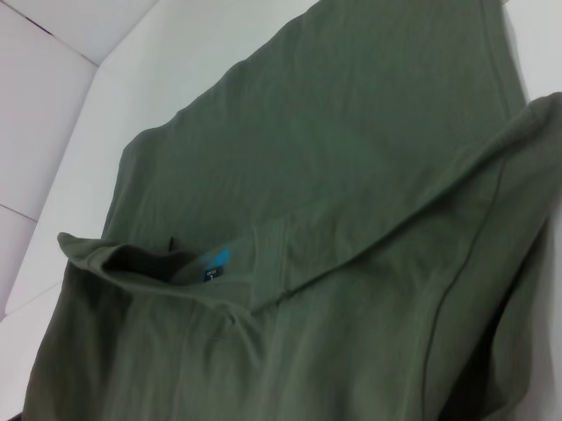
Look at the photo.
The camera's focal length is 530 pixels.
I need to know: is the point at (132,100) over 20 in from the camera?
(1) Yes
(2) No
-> (1)
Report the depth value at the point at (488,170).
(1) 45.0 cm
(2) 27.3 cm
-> (2)
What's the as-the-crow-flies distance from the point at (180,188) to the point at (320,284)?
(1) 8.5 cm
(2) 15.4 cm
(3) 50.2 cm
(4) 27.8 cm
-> (4)
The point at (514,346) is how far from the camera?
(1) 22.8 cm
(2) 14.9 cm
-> (1)
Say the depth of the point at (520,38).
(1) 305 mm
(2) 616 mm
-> (1)
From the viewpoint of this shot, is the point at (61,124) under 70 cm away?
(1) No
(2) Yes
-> (1)
